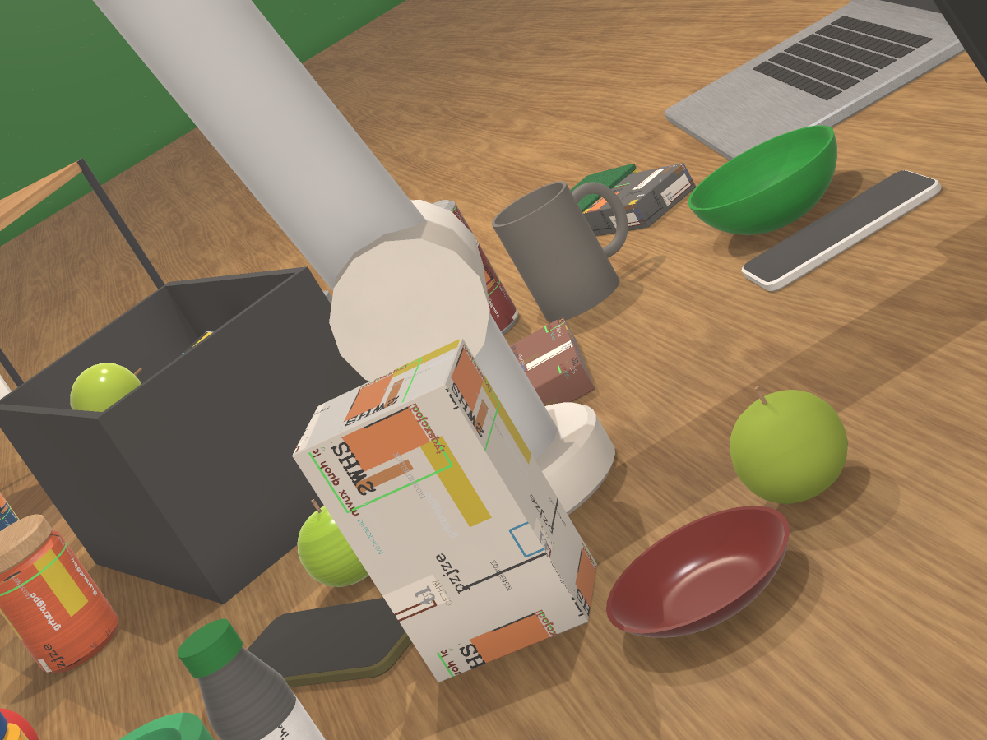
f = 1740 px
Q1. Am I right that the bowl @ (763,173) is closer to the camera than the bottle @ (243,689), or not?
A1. No

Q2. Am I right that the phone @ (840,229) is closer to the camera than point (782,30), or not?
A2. Yes

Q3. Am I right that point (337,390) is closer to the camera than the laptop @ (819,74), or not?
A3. Yes

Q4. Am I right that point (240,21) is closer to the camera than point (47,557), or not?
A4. Yes

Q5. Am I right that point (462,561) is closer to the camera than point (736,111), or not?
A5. Yes

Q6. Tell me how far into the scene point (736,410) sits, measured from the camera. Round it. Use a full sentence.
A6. The range from the camera to point (736,410) is 1.1 metres.

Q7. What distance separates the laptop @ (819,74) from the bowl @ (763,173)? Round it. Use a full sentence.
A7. The straight-line distance between the laptop @ (819,74) and the bowl @ (763,173) is 0.3 metres.

